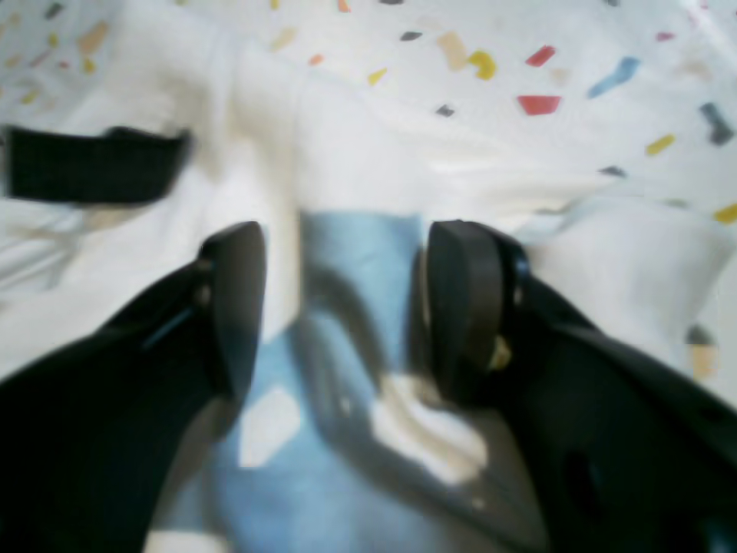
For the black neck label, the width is 2.6 cm.
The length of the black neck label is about 6.6 cm.
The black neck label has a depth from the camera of 16.0 cm.
